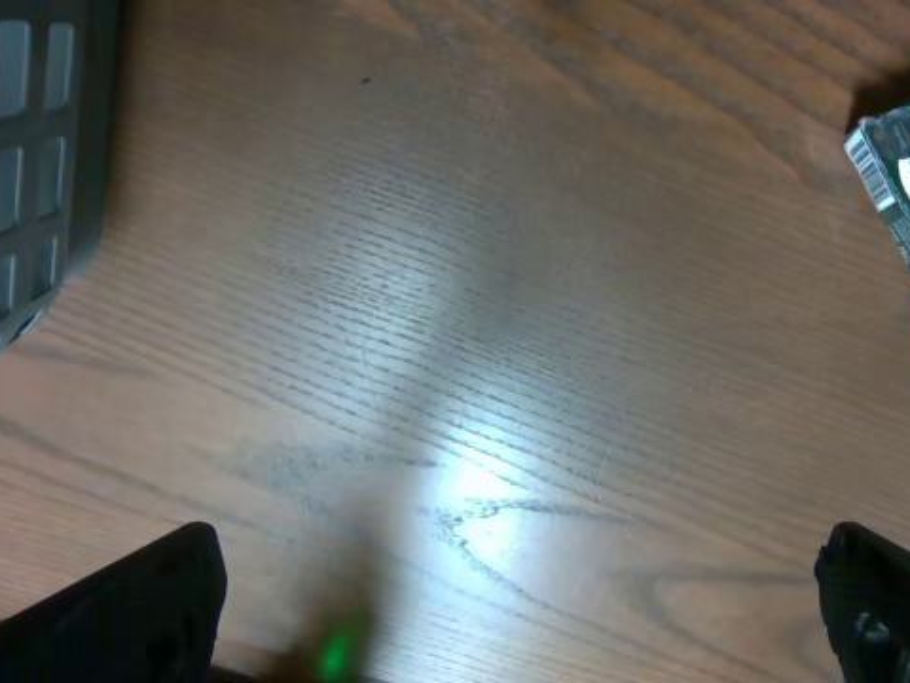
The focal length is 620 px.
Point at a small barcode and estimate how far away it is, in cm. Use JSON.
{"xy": [871, 169], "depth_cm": 23.0}
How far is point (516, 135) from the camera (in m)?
0.244
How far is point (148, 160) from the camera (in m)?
0.251
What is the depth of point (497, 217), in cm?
25.7
